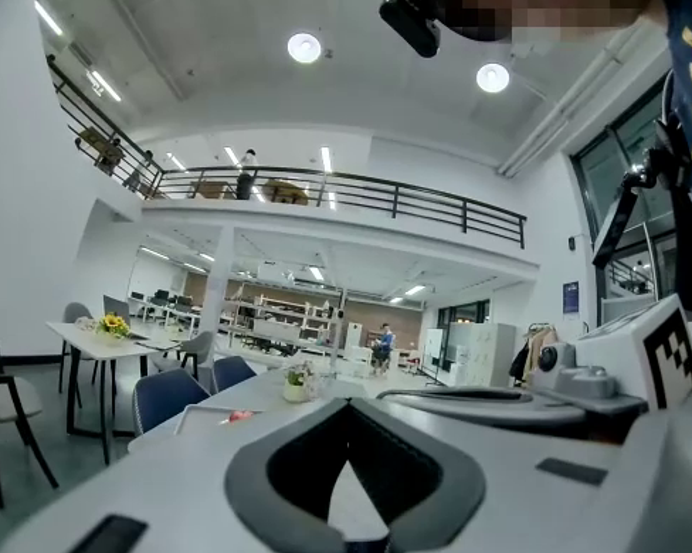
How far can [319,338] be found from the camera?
326.3cm

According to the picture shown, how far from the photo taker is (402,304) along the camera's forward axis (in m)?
6.63

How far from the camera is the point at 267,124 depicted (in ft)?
12.45

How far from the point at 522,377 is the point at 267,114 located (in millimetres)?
6427

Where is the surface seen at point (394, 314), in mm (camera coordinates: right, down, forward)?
(1569, 1192, 6673)

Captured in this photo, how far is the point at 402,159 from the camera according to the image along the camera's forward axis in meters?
3.96

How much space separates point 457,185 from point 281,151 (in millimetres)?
4069

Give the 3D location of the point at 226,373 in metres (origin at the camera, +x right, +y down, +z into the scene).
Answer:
(-0.629, 0.497, 0.964)

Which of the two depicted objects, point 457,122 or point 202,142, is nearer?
point 457,122

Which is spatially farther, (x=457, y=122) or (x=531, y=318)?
(x=457, y=122)

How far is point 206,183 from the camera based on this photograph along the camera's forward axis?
376.4 cm

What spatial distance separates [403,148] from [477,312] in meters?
4.32

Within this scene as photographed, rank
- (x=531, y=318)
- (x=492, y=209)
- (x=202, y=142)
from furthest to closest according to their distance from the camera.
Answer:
(x=202, y=142) → (x=492, y=209) → (x=531, y=318)

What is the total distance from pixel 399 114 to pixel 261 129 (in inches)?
115.58

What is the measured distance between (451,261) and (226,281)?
11.898 feet

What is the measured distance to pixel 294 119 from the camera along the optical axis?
3780 mm

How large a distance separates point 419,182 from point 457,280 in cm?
229.9

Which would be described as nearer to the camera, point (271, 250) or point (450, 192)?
point (450, 192)

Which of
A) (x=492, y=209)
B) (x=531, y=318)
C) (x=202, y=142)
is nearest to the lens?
(x=531, y=318)

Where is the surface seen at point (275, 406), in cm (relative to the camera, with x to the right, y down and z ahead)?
(-29.1, 53.0, 76.3)

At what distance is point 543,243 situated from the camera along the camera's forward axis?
298.6 cm

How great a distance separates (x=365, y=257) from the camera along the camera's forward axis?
4427 mm

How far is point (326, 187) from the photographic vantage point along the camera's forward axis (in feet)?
12.13
